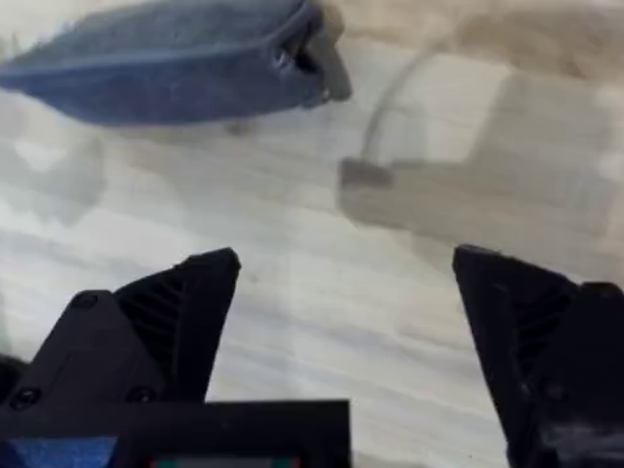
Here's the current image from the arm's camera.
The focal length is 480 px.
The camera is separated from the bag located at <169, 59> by 28.6 cm.
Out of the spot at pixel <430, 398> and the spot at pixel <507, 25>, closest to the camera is the spot at pixel <507, 25>.
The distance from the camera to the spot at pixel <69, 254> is 46.8 cm.
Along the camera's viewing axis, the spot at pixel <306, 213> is 39.1 cm out.
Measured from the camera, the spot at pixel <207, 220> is 41.7 cm away.
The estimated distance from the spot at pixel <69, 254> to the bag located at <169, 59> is 26.4 cm.
